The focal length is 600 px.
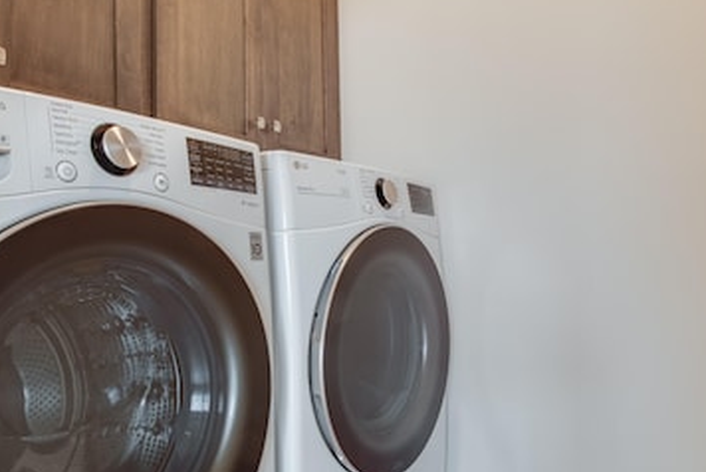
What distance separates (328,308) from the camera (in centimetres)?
108

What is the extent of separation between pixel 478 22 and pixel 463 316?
79 centimetres

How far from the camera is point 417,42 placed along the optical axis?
5.88 feet

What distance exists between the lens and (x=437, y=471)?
4.75 ft

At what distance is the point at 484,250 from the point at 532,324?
0.23m

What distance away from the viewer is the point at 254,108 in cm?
162

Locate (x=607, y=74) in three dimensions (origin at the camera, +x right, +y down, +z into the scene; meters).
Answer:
(0.60, -0.38, 1.49)

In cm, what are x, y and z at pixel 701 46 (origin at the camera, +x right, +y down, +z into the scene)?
(76, -41, 138)

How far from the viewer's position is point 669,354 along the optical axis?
1.35 meters

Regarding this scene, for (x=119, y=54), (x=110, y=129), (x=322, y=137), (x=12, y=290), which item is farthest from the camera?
(x=322, y=137)

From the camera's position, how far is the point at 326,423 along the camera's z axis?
1.05m

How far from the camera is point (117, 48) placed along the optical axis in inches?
51.8

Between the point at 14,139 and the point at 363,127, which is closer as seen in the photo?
the point at 14,139

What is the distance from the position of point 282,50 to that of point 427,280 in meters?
0.79

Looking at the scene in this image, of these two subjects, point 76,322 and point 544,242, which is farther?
point 544,242

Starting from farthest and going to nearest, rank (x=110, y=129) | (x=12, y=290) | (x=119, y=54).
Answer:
(x=119, y=54), (x=110, y=129), (x=12, y=290)

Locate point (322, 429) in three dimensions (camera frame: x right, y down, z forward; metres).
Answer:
(-0.06, 0.35, 1.05)

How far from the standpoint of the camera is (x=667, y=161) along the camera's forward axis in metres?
1.39

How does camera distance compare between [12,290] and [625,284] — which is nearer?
[12,290]

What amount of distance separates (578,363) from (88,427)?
3.72ft

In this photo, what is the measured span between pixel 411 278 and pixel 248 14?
831 millimetres

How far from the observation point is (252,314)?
0.94 meters

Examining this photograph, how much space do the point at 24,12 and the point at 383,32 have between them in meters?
1.00
